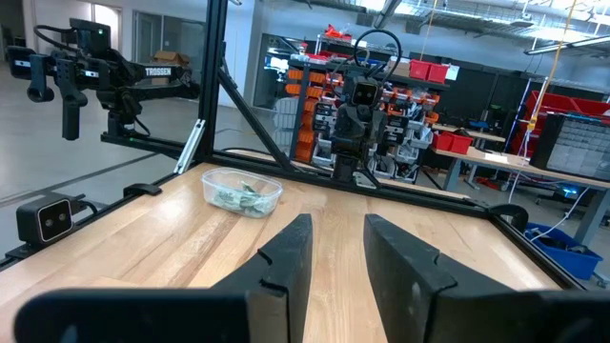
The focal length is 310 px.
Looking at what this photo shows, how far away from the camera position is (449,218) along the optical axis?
2.296 ft

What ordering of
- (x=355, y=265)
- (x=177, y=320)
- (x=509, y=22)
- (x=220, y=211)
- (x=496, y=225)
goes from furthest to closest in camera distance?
(x=509, y=22) → (x=496, y=225) → (x=220, y=211) → (x=355, y=265) → (x=177, y=320)

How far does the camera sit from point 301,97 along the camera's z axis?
8.603 feet

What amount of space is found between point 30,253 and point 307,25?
4975 millimetres

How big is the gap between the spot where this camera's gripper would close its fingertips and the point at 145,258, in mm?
352

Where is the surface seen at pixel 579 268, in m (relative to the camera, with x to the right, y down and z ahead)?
(2.020, 0.702, 2.263)

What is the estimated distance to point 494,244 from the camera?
0.604m

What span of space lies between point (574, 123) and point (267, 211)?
244.4 cm

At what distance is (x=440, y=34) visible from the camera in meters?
4.473

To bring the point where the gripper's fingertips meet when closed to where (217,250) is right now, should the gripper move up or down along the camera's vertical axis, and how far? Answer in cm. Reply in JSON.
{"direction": "down", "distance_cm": 8.7}

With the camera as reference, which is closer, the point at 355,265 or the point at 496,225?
the point at 355,265

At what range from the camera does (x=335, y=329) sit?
1.066 ft

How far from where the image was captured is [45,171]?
90.48 inches

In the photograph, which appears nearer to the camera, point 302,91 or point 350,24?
point 302,91

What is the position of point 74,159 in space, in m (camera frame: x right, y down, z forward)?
(-1.992, -0.121, 2.616)

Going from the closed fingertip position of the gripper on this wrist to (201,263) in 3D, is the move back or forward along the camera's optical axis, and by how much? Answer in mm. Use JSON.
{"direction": "forward", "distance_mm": 280}

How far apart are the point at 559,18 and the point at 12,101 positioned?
719.8cm

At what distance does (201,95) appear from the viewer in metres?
0.742

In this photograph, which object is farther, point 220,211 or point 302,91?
point 302,91

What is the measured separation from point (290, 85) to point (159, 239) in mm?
2440

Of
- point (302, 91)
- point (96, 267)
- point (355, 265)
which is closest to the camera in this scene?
point (96, 267)

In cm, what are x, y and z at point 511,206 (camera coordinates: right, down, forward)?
(48.5, 7.7, 72.5)

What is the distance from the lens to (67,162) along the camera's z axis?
254.2 cm

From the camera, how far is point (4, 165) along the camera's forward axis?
2.270 m

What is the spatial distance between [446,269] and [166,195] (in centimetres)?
56.8

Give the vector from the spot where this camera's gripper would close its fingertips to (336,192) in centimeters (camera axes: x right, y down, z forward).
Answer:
(6.2, 2.8, 63.1)

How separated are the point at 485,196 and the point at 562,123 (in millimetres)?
1637
